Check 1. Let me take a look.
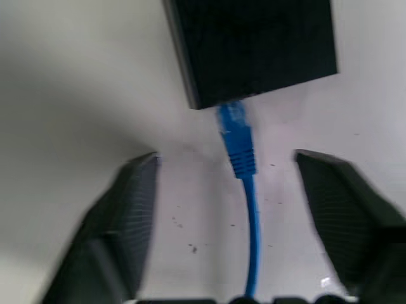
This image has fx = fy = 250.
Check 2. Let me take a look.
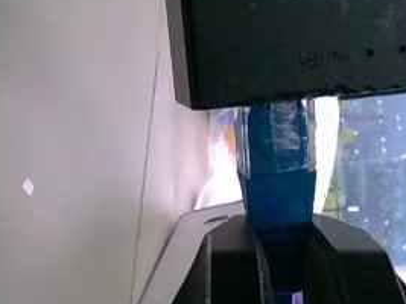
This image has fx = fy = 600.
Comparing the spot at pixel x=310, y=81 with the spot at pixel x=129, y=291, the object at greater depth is the spot at pixel x=129, y=291.
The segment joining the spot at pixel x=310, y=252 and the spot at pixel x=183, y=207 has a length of 0.32 m.
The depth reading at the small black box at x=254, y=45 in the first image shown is 0.08 m.
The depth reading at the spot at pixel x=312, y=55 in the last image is 0.07 m.
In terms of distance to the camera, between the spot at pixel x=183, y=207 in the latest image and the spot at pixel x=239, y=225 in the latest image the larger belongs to the spot at pixel x=183, y=207 in the latest image.
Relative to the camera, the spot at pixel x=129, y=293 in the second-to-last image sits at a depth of 0.07 m.
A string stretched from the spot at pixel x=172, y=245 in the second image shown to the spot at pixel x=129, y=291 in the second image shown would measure 0.07 m.
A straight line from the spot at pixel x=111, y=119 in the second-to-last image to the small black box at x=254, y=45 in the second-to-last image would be 0.06 m long.
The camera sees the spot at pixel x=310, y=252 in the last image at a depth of 0.09 m.
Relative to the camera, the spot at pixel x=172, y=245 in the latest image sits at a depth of 0.36 m.
